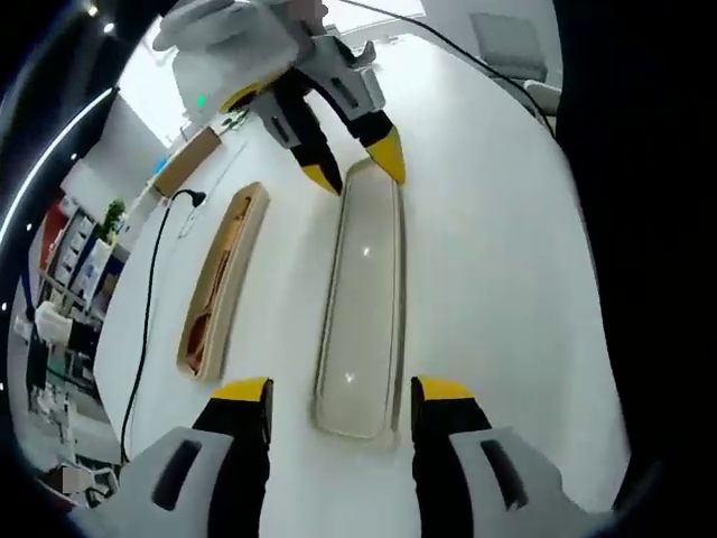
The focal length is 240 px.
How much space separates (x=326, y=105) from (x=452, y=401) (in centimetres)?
52.8

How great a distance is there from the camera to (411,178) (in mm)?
202

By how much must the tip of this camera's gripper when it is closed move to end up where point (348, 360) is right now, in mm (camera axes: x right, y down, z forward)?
(3, 7, 20)

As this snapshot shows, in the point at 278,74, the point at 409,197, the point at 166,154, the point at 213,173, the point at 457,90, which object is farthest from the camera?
the point at 166,154

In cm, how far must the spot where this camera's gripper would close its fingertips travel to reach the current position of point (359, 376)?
2.1

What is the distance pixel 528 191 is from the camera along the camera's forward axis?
147 millimetres

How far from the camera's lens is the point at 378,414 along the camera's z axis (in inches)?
4.70

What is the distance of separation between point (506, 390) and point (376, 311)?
9.8 cm

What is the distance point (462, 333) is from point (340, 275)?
9.7 cm

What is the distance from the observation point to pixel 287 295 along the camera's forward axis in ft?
0.624

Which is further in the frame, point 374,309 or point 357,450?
point 374,309

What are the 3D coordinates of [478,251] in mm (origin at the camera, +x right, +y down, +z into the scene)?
(88, -12, 144)

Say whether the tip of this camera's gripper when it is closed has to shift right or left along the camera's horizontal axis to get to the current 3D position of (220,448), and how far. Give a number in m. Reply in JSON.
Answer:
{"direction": "left", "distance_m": 0.036}

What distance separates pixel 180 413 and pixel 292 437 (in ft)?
0.510

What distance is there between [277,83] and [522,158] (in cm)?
22.6

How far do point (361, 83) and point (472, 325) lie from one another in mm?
163

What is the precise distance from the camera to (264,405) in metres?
0.079

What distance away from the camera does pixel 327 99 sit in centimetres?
13.4

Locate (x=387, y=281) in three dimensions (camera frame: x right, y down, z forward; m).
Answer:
(0.026, 0.008, 0.162)

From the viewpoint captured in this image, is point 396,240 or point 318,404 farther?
point 396,240

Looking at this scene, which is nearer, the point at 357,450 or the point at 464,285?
the point at 357,450

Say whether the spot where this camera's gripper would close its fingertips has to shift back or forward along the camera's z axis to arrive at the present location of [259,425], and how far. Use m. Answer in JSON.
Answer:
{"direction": "back", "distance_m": 0.058}

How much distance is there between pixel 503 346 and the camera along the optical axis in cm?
10.9

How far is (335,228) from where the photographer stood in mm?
207

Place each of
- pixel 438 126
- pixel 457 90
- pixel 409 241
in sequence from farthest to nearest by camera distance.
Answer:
pixel 457 90
pixel 438 126
pixel 409 241

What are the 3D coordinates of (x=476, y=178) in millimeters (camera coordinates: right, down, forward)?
(111, -79, 174)

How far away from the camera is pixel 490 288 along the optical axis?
12.9 cm
